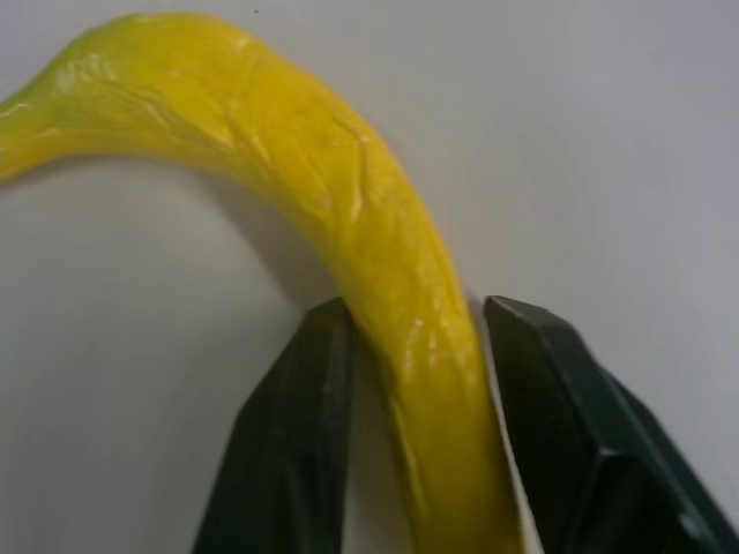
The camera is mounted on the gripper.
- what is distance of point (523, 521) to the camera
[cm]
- 7.8 cm
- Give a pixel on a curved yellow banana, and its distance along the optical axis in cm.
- (381, 232), 7.6 cm
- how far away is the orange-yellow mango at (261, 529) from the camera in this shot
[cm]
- This image doesn't seem to have an orange-yellow mango in it.
